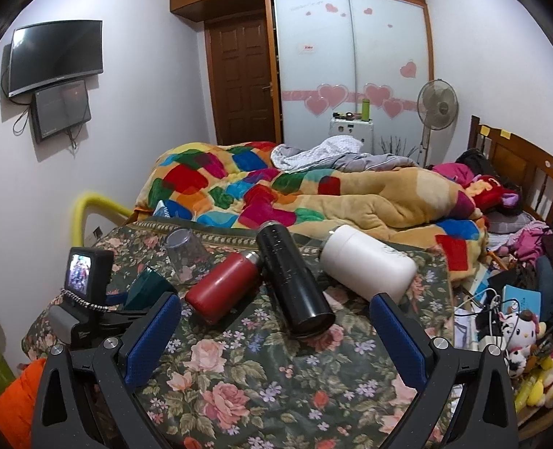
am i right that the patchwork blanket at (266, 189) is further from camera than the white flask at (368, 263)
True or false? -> true
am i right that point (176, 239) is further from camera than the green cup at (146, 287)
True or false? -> true
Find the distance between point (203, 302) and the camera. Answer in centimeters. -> 26.8cm
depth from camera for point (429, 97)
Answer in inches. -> 45.8in
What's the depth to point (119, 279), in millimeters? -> 400mm
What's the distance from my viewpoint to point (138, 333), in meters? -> 0.073m
